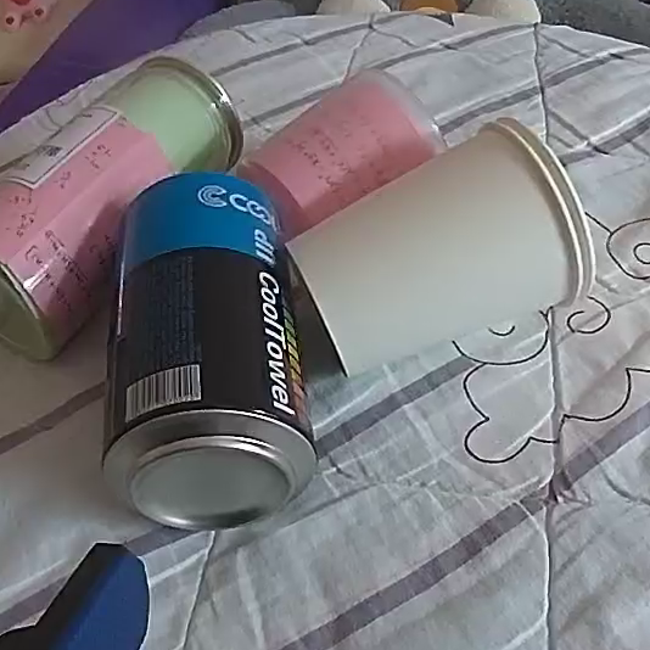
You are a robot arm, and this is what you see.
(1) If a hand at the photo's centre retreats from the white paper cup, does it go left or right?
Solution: left
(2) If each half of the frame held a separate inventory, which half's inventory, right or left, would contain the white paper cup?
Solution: right
